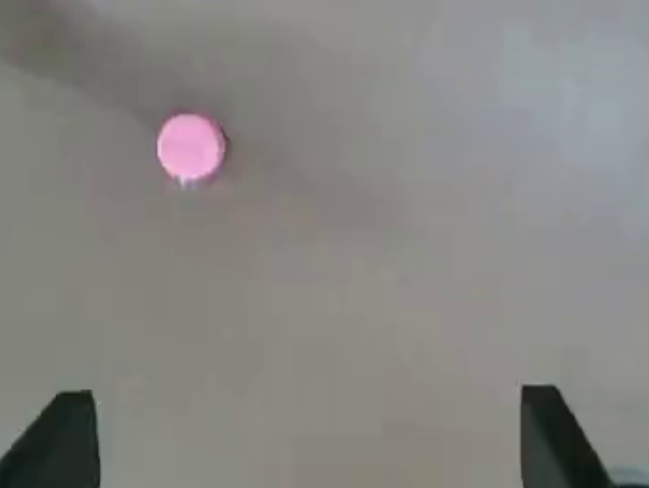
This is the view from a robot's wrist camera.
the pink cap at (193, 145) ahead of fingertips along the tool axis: 28.0 centimetres.
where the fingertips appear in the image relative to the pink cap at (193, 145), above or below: Below.
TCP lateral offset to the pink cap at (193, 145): Left by 8.9 centimetres.
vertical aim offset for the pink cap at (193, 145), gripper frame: Up by 1.9 centimetres.
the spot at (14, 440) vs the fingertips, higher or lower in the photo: Lower.
